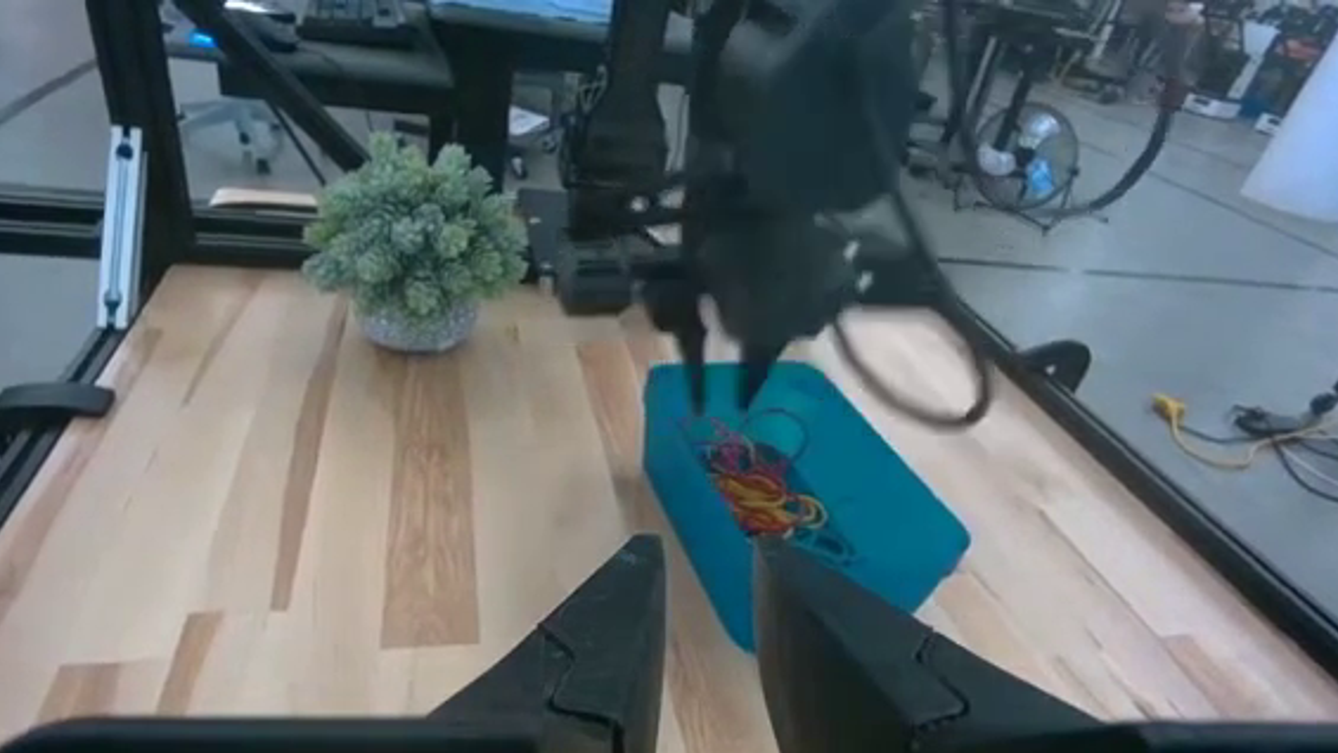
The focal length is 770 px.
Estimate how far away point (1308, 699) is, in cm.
43.3
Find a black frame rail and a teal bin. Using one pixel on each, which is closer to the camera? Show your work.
Black frame rail: pixel (22, 221), depth ≈ 60.8 cm
Teal bin: pixel (794, 453), depth ≈ 53.3 cm
Comparison: 53.3 < 60.8
Answer: teal bin
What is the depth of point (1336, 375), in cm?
305.0
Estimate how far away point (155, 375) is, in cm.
50.4
